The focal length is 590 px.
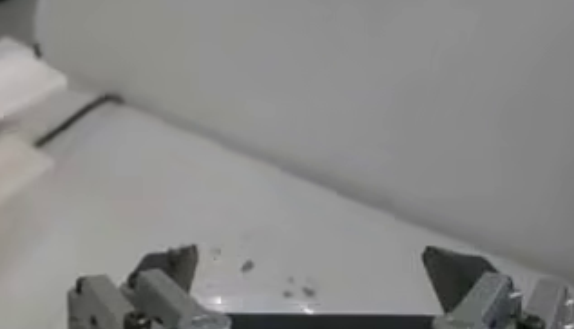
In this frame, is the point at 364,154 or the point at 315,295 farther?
the point at 364,154

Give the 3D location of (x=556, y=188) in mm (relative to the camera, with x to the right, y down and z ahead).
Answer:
(255, 23, 563)

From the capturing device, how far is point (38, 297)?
409mm

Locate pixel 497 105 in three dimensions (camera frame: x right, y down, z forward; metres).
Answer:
(0.192, -0.054, 0.541)

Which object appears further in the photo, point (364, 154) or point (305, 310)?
point (364, 154)

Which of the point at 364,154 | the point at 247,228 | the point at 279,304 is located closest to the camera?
the point at 279,304

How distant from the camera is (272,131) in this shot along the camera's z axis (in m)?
0.631

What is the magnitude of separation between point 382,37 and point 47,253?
338 millimetres

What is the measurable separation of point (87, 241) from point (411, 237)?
0.306 meters

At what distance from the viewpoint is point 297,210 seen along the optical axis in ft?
1.853

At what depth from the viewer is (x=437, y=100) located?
55.6cm

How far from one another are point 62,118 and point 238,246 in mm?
213

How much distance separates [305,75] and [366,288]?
0.703 feet

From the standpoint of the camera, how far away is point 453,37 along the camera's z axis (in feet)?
1.711

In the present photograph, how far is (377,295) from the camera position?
0.514 meters

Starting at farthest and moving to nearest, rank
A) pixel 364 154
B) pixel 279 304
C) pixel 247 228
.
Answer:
pixel 364 154
pixel 247 228
pixel 279 304

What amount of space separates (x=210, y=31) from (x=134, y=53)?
0.325 feet

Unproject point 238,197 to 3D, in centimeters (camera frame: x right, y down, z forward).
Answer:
(-4.5, 3.0, 55.1)

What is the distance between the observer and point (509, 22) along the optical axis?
50.0 cm

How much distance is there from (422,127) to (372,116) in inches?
1.98

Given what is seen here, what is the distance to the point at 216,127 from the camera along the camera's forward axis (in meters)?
0.640

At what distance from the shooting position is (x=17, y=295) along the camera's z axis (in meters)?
0.404

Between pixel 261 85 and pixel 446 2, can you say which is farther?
pixel 261 85
